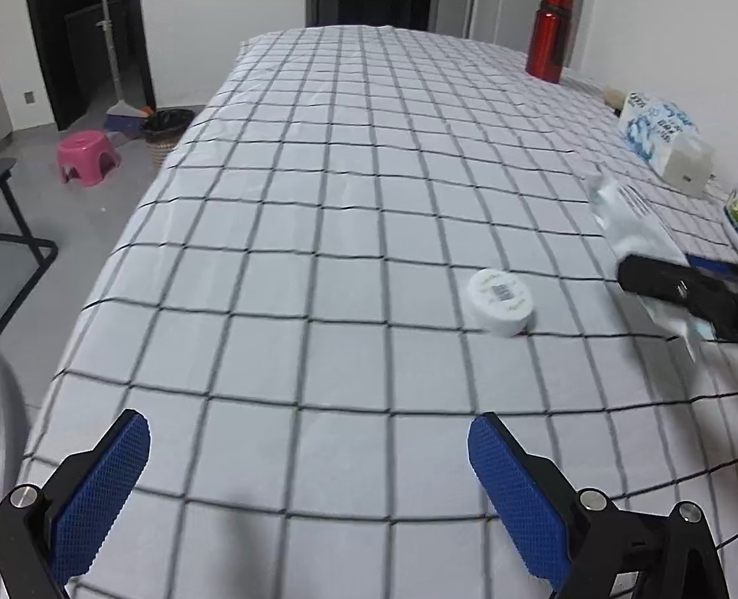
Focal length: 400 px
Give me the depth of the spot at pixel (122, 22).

Roughly 162.1 centimeters

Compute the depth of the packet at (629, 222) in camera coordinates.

Roughly 16.2 centimeters

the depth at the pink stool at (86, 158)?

Roughly 141.7 centimeters

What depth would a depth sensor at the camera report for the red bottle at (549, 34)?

Roughly 56.4 centimeters

